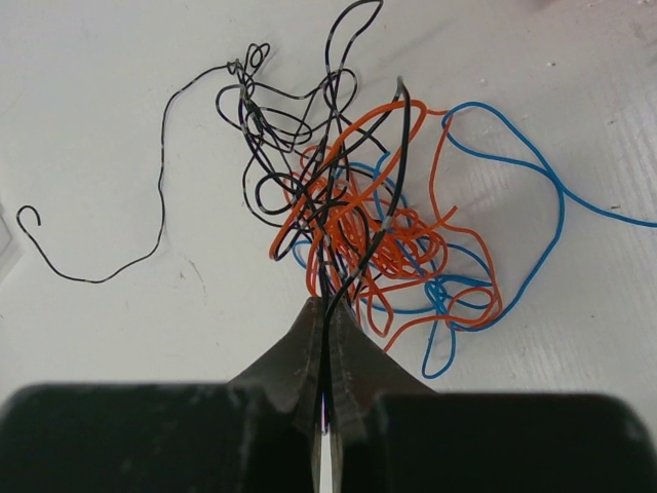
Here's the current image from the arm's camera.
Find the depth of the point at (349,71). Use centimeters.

approximately 25.2cm

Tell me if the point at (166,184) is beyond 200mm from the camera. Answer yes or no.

yes

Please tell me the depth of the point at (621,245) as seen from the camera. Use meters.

approximately 0.205m

